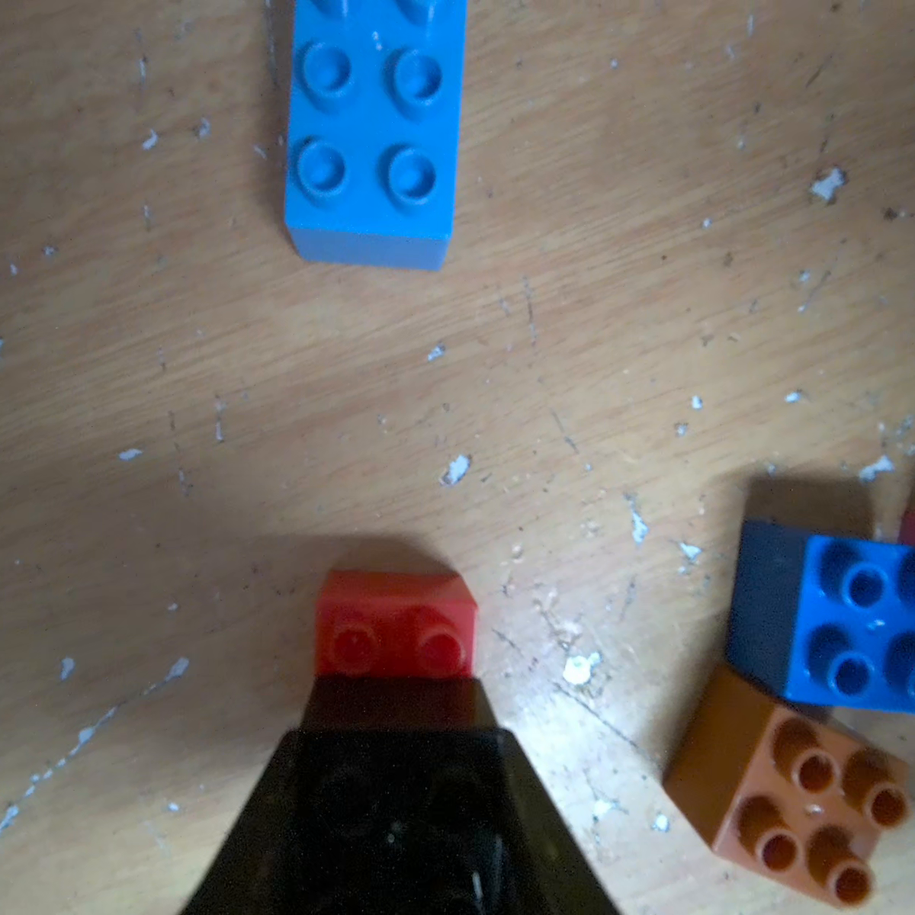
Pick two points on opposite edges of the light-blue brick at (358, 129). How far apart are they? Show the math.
Real span ≈ 3.0 cm
Endpoints: (288, 125), (459, 136)
Span in the image = sqrt((459 - 288)^2 + (136 - 125)^2) = 171 px
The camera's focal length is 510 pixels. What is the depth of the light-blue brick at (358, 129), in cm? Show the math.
Distance = focal length * real span / span in the image = 510 * 3.0 / 171 = 8.9 cm
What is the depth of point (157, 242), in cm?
11.0
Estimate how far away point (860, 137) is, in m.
0.114
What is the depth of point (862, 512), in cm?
12.0
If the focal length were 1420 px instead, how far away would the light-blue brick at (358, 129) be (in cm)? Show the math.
Distance = focal length * real span / span in the image = 1420 * 3.0 / 171 = 24.9 cm
